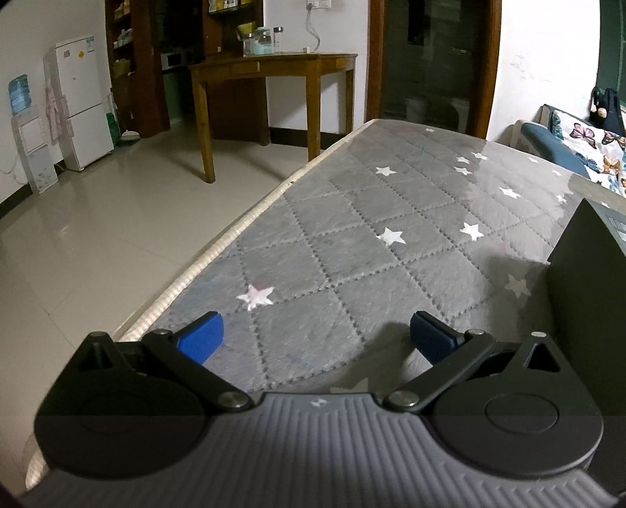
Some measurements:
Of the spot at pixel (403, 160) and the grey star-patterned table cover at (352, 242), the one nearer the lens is the grey star-patterned table cover at (352, 242).
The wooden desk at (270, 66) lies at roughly 118.8 cm from the camera.
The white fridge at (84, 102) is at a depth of 190.2 cm.
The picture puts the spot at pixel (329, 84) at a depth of 185.4 cm.
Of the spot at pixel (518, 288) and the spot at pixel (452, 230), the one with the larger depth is the spot at pixel (452, 230).
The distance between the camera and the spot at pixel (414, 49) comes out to 263.1 cm.
